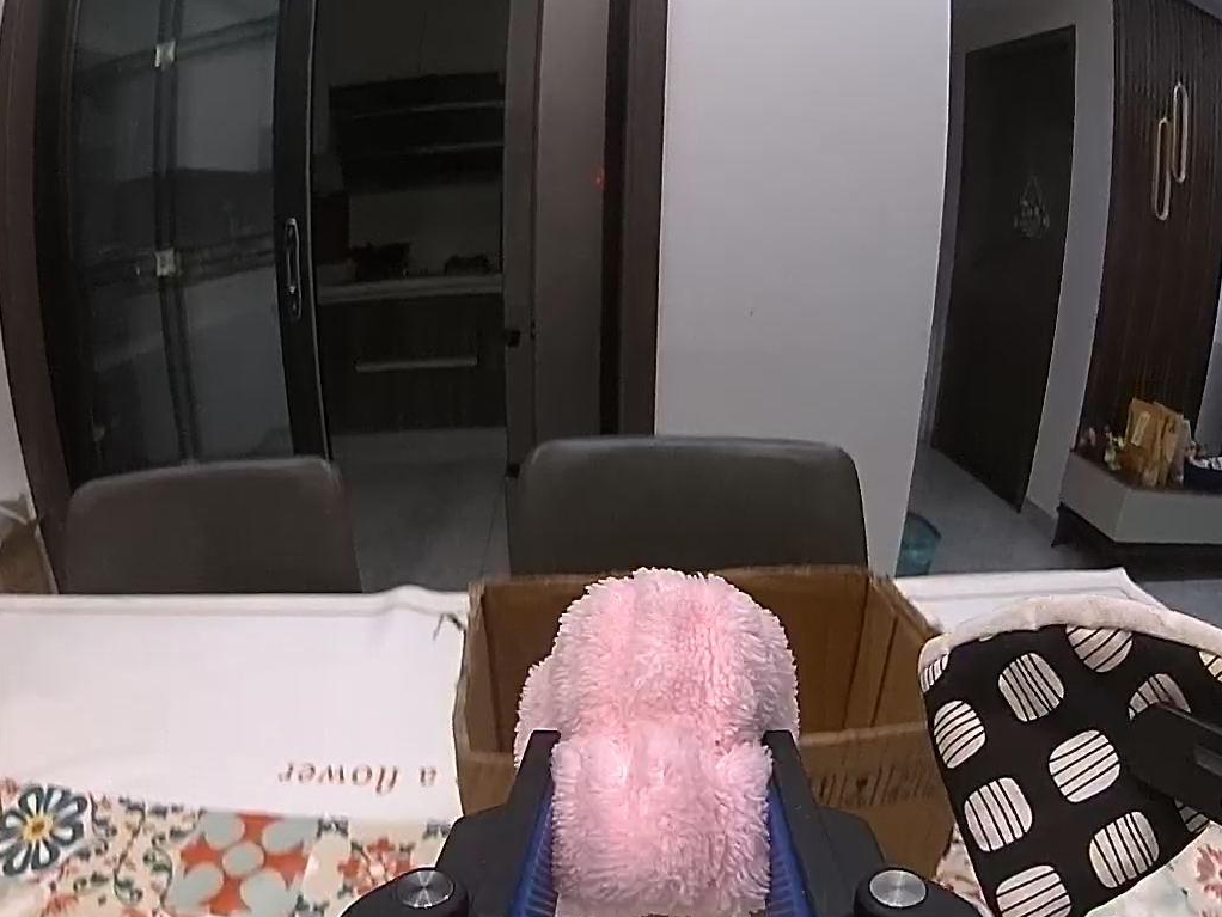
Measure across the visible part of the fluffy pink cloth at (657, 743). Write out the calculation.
Physical size ≈ 5.3 cm
Endpoints: (657, 569), (657, 915)
Size in pixels = 915 - 569 = 346 px
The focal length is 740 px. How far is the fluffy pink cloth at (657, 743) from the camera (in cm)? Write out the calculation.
Depth = focal length · physical size / size in pixels = 740 · 5.3 / 346 = 11.3 cm
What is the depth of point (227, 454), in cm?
151.5
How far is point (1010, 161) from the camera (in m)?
2.669
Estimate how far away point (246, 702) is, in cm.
51.7
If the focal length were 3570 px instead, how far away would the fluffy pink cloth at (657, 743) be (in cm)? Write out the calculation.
Depth = focal length · physical size / size in pixels = 3570 · 5.3 / 346 = 54.7 cm
